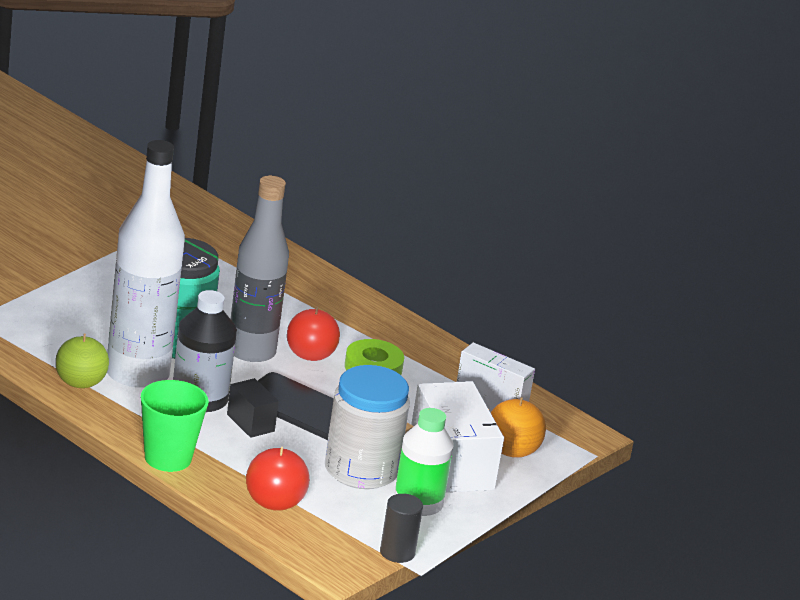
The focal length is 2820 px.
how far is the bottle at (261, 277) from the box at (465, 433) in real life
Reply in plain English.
Around 1.1 ft, point to point.
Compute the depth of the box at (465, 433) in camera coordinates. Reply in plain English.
Looks like 10.4 ft.
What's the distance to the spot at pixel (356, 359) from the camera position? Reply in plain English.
Around 11.1 ft.
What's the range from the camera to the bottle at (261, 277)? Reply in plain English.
Roughly 10.9 ft from the viewpoint.
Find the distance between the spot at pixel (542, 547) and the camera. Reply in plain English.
About 14.8 ft from the camera.
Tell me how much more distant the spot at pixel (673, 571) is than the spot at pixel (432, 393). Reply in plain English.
Roughly 4.1 ft.
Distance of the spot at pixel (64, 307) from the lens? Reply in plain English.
Maybe 11.3 ft.
